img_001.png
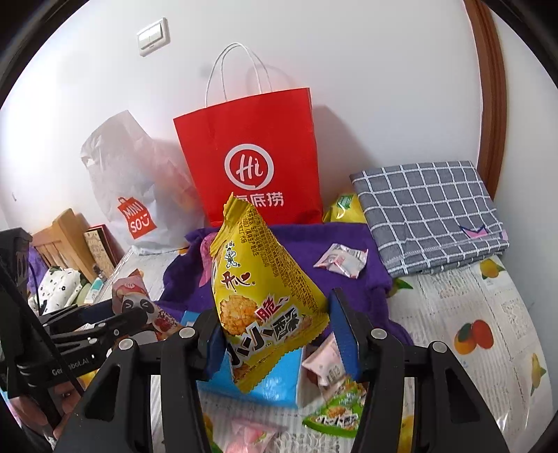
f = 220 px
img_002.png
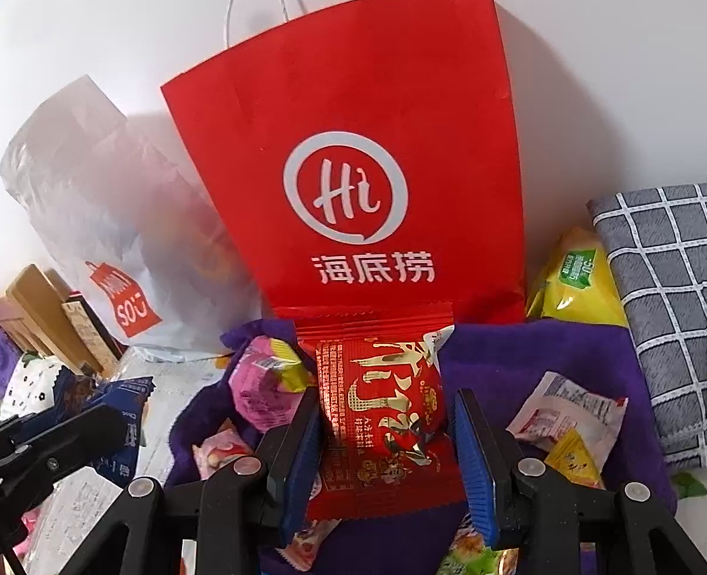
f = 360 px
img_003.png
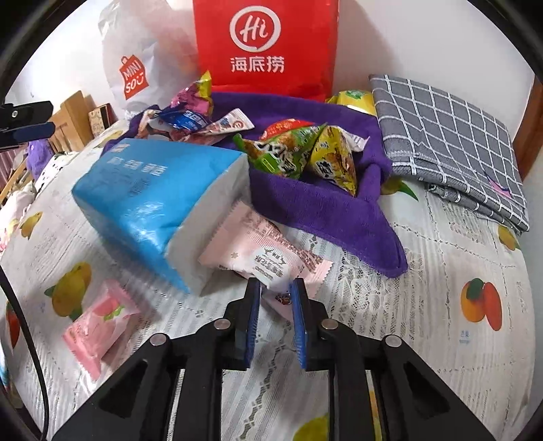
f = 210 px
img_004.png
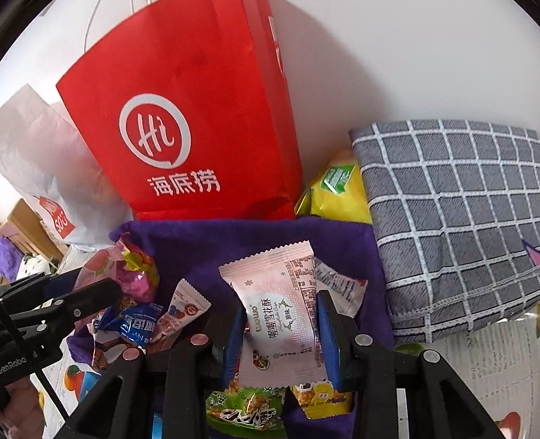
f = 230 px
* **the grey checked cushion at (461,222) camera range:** 0.173 metres
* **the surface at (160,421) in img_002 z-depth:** 0.332 metres
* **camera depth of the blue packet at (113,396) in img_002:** 0.129 metres
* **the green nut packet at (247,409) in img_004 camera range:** 0.110 metres
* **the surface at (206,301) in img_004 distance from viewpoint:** 0.209 metres
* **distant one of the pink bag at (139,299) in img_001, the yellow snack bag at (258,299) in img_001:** The pink bag
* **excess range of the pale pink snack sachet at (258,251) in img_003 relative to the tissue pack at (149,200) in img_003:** 0.024 metres
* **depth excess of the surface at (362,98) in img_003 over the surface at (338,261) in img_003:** 0.113 metres
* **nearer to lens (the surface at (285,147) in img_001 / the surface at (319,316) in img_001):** The surface at (319,316) in img_001
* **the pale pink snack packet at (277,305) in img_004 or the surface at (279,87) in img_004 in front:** The pale pink snack packet at (277,305) in img_004
